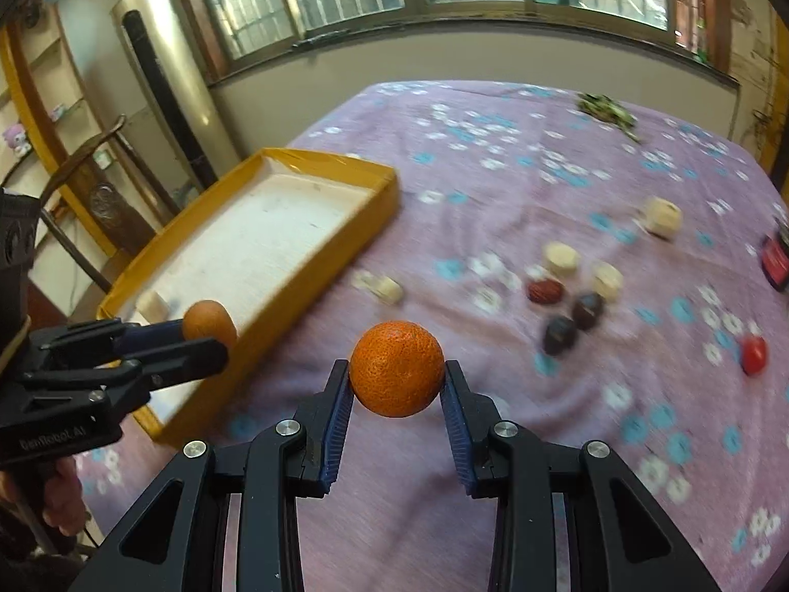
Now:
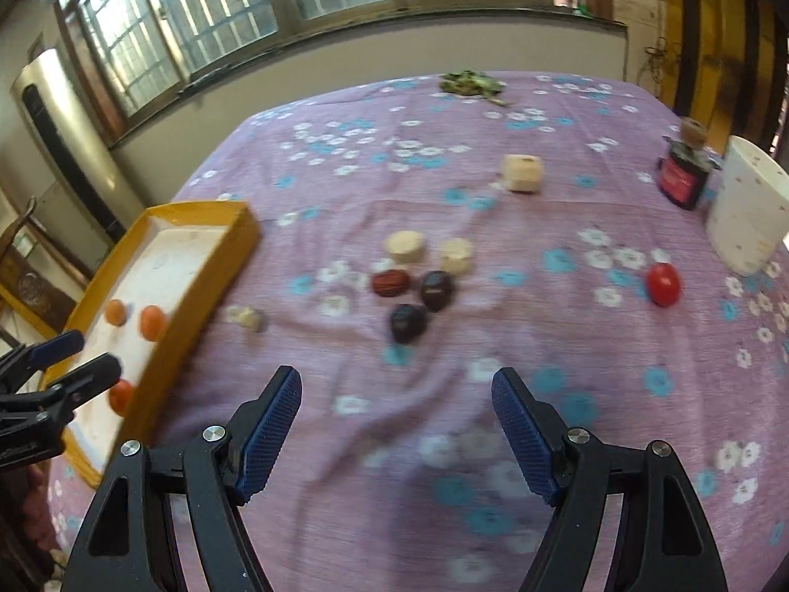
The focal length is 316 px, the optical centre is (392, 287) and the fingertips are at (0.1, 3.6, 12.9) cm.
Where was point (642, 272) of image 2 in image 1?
[739, 340]
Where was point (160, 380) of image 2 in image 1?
[268, 333]
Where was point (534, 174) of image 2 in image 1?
[674, 223]
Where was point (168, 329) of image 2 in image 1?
[290, 280]
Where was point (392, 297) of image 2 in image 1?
[545, 306]
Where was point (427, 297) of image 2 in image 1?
[580, 314]
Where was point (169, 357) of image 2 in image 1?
[283, 311]
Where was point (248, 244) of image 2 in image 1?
[388, 211]
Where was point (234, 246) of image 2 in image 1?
[377, 210]
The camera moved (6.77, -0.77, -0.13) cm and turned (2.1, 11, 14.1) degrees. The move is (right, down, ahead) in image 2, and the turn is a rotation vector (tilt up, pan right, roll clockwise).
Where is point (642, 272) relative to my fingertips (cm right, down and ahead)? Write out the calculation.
In image 1: (739, 340)
Lens distortion: too large to triangulate
Depth by eye ≈ 18.8 cm
Right of the camera ≈ 19.4 cm
Down from the camera ≈ -1.1 cm
From the fingertips = (right, down, depth) - fingertips = (19.4, -1.1, 18.8) - (0.1, 3.6, 12.9) = (19.3, -4.7, 5.9) cm
Would the fingertips close on that exact spot? no
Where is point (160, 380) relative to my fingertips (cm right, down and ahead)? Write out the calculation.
In image 1: (268, 333)
Lens distortion: too large to triangulate
Depth by eye ≈ 19.5 cm
Right of the camera ≈ -18.7 cm
Down from the camera ≈ 7.5 cm
From the fingertips = (right, down, depth) - fingertips = (-18.7, 7.5, 19.5) - (0.1, 3.6, 12.9) = (-18.8, 3.9, 6.6) cm
Would the fingertips close on that exact spot? no
